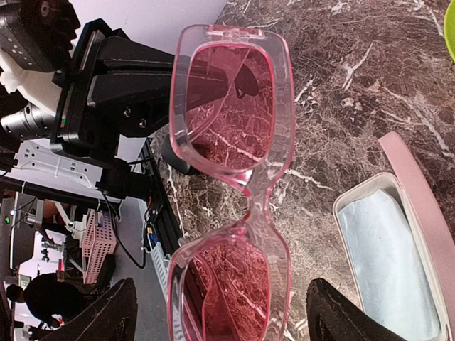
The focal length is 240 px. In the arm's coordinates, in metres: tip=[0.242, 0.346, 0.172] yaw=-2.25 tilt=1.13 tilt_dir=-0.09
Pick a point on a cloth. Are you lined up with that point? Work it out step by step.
Cloth: pixel (394, 288)
Going straight down, the gripper lands at: (351, 272)
Gap right in the picture ≈ 0.036 m
Gap up in the picture ≈ -0.020 m
Picture right, in the arm's axes = (cos(yaw), sin(yaw)) = (cos(-2.25), sin(-2.25)) = (-0.628, -0.778)
Picture up, in the arm's axes = (-sin(yaw), cos(yaw)) = (0.778, -0.628)
Move = gap right * picture right + gap up * picture up = 0.036 * (-0.628, -0.778) + (-0.020) * (0.778, -0.628) = (-0.038, -0.015) m
Target = tip + move = (0.242, 0.346) + (-0.038, -0.015) = (0.204, 0.331) m
Distance to move = sqrt((-0.038)^2 + (-0.015)^2) = 0.041 m
Lined up (within 0.02 m)? 0.041 >= 0.02, so no
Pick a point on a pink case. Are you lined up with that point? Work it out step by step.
Pink case: pixel (421, 223)
Going straight down, the gripper lands at: (351, 272)
Gap right in the picture ≈ 0.072 m
Gap up in the picture ≈ 0.024 m
Picture right, in the arm's axes = (cos(yaw), sin(yaw)) = (cos(-2.25), sin(-2.25)) = (-0.628, -0.778)
Picture up, in the arm's axes = (-sin(yaw), cos(yaw)) = (0.778, -0.628)
Move = gap right * picture right + gap up * picture up = 0.072 * (-0.628, -0.778) + 0.024 * (0.778, -0.628) = (-0.027, -0.071) m
Target = tip + move = (0.242, 0.346) + (-0.027, -0.071) = (0.215, 0.275) m
Distance to move = sqrt((-0.027)^2 + (-0.071)^2) = 0.076 m
Lined up (within 0.02 m)? 0.076 >= 0.02, so no
